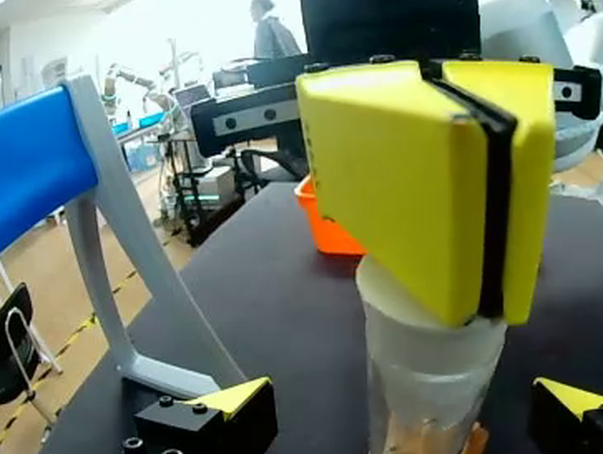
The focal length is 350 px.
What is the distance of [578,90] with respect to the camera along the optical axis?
0.302ft

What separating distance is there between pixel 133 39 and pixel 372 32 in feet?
18.957

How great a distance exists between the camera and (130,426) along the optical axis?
0.264 meters

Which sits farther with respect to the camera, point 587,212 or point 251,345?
point 587,212

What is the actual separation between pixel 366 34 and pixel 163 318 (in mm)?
388

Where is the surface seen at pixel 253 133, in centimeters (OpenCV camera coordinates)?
(-1.8, -3.3, 12.3)

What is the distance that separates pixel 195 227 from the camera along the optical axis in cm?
241.4

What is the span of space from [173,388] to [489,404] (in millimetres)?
275

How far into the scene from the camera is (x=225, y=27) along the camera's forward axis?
4986 mm

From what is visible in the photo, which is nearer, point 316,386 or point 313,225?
point 316,386

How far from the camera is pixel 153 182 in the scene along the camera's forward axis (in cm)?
389.2

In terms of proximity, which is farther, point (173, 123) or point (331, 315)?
point (173, 123)

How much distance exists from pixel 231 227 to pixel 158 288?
14.89 inches

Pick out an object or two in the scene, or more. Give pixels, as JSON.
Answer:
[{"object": "clear tube", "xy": [426, 389]}]

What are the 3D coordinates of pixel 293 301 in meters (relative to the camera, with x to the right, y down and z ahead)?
(-0.011, 0.083, 0.392)

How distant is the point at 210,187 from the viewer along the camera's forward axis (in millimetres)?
2558

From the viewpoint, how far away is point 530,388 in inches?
8.89

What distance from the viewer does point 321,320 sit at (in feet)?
1.176
